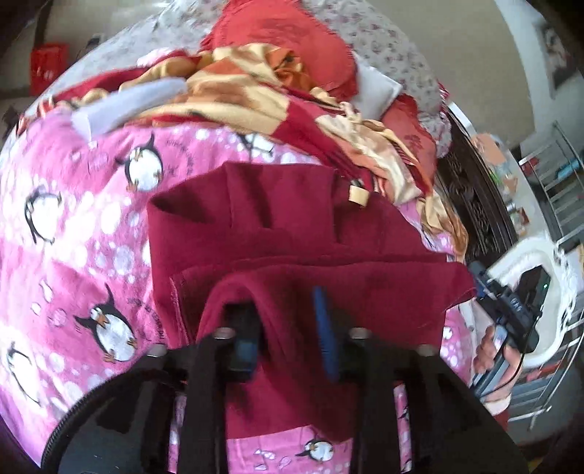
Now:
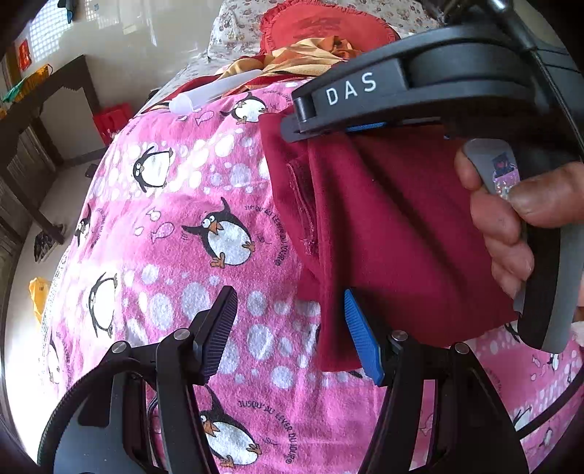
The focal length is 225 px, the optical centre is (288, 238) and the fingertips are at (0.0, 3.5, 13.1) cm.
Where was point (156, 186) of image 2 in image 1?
[45, 239]
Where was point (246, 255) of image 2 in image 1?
[131, 353]
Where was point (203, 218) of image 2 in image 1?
[91, 308]
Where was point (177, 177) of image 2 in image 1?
[64, 236]
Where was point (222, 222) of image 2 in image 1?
[108, 315]
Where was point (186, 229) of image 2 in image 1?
[78, 320]
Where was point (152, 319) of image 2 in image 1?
[69, 399]
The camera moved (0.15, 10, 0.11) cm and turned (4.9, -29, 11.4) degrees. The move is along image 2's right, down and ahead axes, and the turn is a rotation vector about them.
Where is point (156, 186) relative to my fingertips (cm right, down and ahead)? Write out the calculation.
In image 1: (45, 239)
Lens distortion: too large to triangulate
Depth ~ 19.0 cm
Right of the camera ~ -13.1 cm
Down from the camera ~ -5.1 cm
From the fingertips = (right, down, depth) - fingertips = (-13.1, -5.1, 19.0) - (0.0, 3.5, 13.1) = (-13.1, -8.6, 5.9) cm
Would closing now pinch that exact spot? no
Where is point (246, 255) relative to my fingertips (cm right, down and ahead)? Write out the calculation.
In image 1: (131, 353)
Lens distortion: too large to triangulate
Depth ~ 14.7 cm
Right of the camera = (x - centre x) * depth / focal length = (246 - 288) * 14.7 / 225 = -2.7 cm
Down from the camera = (y - centre y) * depth / focal length = (255 - 238) * 14.7 / 225 = 1.1 cm
From the fingertips = (right, down, depth) - fingertips = (-2.7, 1.1, 14.7) - (0.0, 3.5, 13.1) = (-2.7, -2.4, 1.6) cm
Would closing now pinch that exact spot? no
